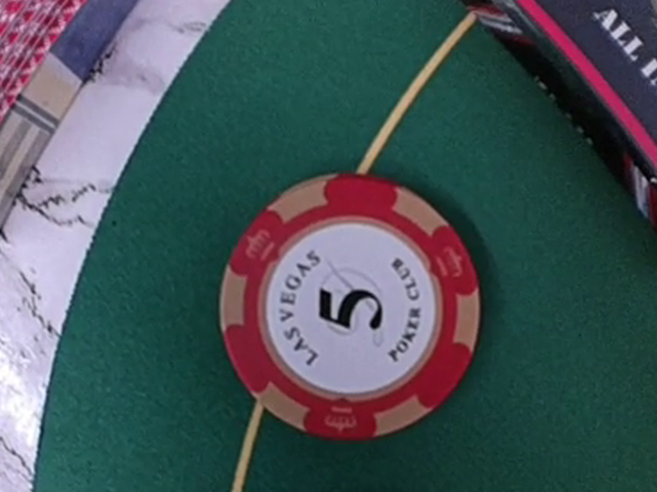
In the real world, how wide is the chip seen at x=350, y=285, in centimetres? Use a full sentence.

The width across the chip seen at x=350, y=285 works out to 4.0 cm.

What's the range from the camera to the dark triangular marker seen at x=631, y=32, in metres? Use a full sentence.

The dark triangular marker seen at x=631, y=32 is at a depth of 0.088 m.

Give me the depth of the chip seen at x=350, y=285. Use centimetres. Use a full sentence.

The chip seen at x=350, y=285 is at a depth of 9.2 cm.

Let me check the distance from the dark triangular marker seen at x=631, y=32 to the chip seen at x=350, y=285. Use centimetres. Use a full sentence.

The real-world distance between the dark triangular marker seen at x=631, y=32 and the chip seen at x=350, y=285 is approximately 6.8 cm.

